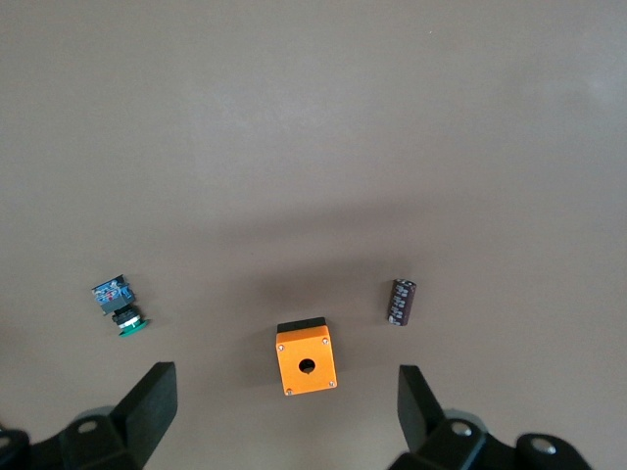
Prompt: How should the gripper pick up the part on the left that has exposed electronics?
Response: Grip it gently by the sides of its body, without squeezing the exposed electronics.

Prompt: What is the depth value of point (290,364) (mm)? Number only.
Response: 503

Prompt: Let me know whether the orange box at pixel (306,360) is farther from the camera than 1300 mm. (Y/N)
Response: N

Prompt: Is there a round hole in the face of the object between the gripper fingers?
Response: Yes, there is.

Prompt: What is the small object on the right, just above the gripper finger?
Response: A dark cylindrical capacitor

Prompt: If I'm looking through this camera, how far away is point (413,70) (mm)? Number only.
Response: 498

